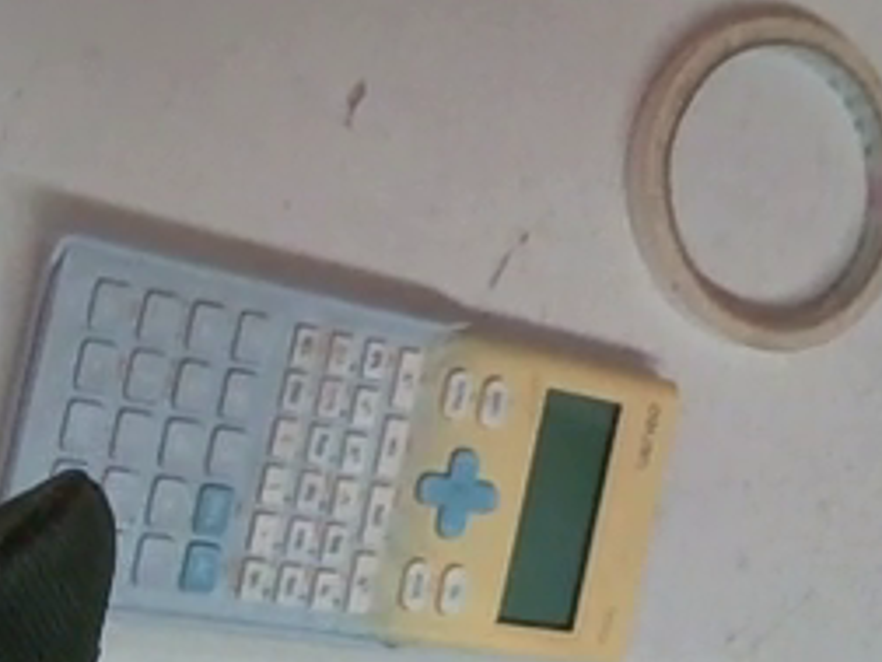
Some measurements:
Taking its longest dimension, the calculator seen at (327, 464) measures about 16.0 cm.
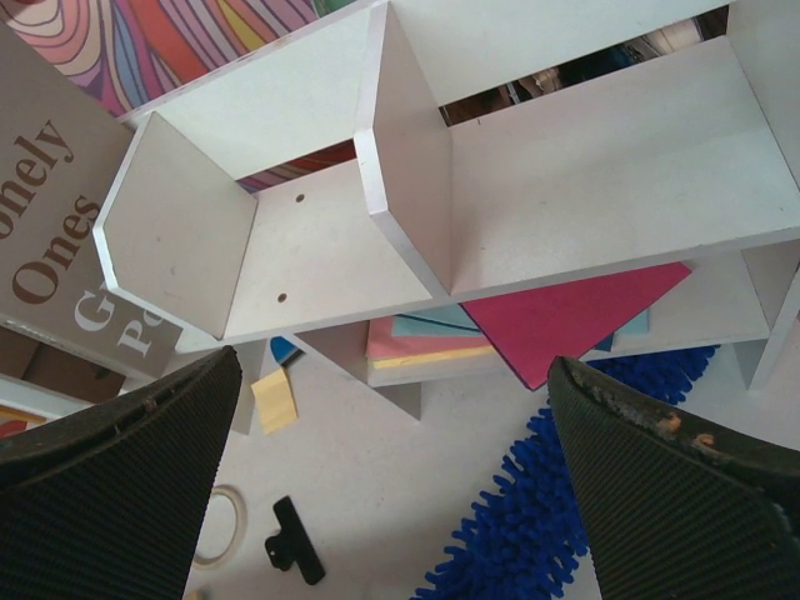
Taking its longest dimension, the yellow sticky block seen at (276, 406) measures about 7.5 cm.
